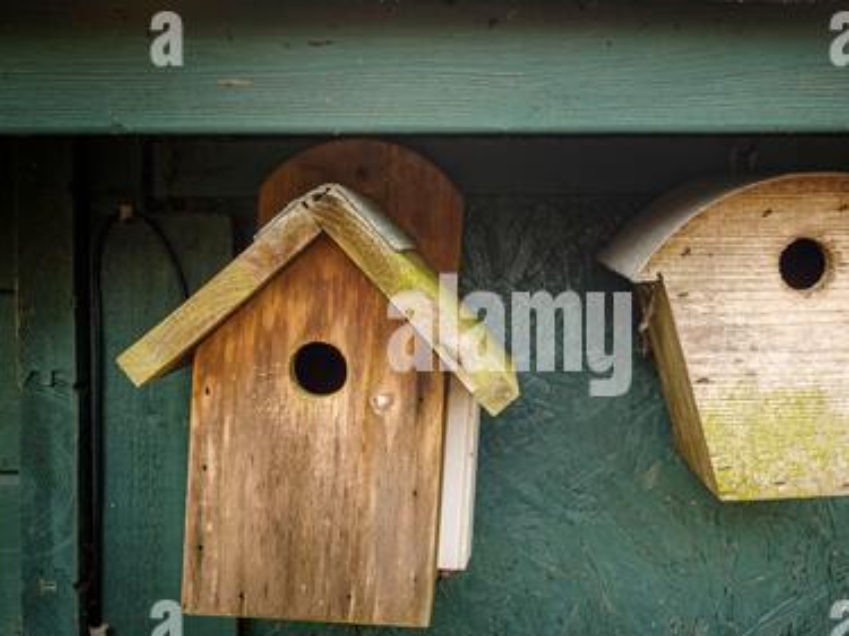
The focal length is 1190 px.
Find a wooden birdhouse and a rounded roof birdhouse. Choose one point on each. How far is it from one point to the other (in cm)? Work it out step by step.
Wooden birdhouse: pixel (331, 397), depth ≈ 69.0 cm
Rounded roof birdhouse: pixel (793, 327), depth ≈ 72.6 cm
Offset in the image plane ≈ 28.0 cm
Depth offset = 72.6 − 69.0 = 3.6 cm
Straight-line distance = √(offset in the image plane² + depth offset²) = √(28.0² + 3.6²) = 28.2 cm
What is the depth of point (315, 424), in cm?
69.0
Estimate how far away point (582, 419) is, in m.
0.859
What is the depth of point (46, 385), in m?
0.827
